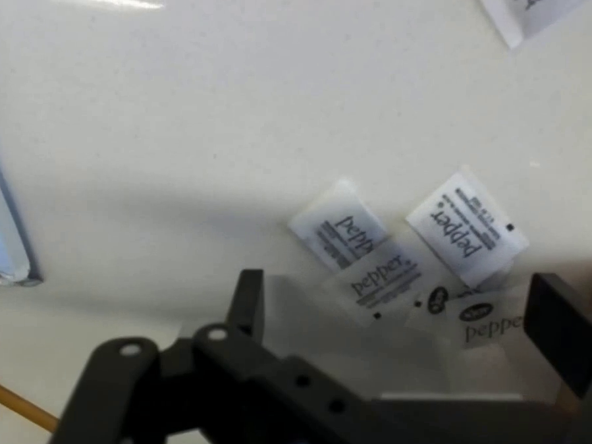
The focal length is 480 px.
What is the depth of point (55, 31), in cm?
14.4
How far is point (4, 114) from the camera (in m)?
0.16
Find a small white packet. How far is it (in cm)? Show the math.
Pixel: (459, 221)
Edge pixels: (439, 256), (496, 205)
Apparent size = √((496 − 439)² + (256 − 205)²) = 76 px
True size ≈ 2.6 cm
Depth = focal length × true size ÷ apparent size = 480 × 2.6 ÷ 76 = 16.4 cm
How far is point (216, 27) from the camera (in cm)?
14.1
